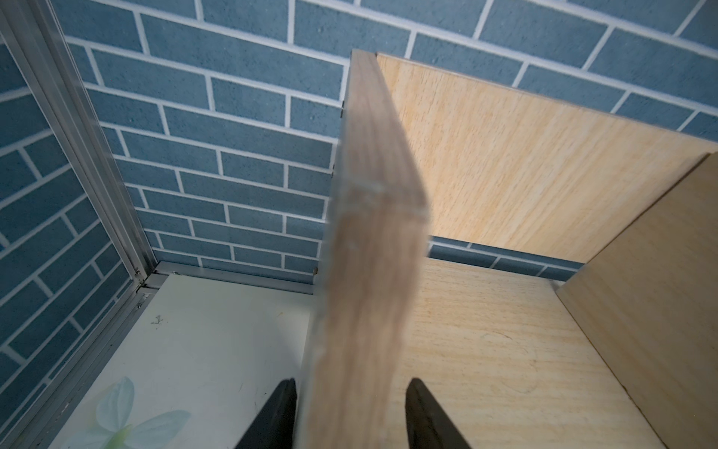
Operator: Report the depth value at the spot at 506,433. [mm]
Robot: About 134 mm
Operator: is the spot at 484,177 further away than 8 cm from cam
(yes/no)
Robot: Yes
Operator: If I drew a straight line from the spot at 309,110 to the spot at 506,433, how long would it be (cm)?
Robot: About 32.2 cm
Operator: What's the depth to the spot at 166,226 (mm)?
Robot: About 424 mm
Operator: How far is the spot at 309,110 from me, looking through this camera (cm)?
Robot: About 30.3 cm
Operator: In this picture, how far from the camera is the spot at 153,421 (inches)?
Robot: About 11.6 in
